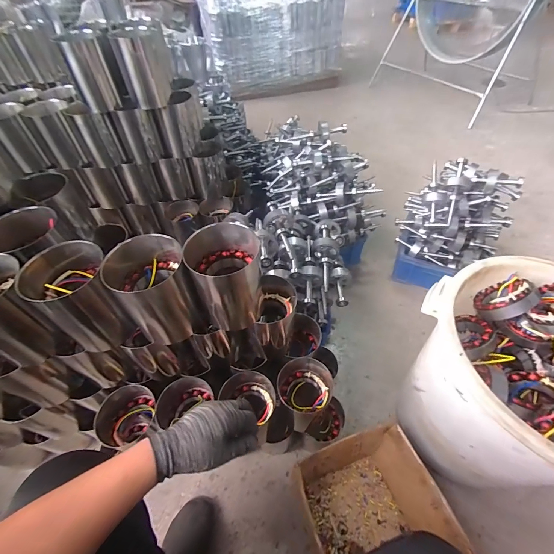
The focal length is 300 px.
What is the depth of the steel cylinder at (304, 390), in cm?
71.9
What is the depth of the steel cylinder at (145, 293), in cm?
53.1
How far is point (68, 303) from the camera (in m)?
0.48
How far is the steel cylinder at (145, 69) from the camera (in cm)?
84.0
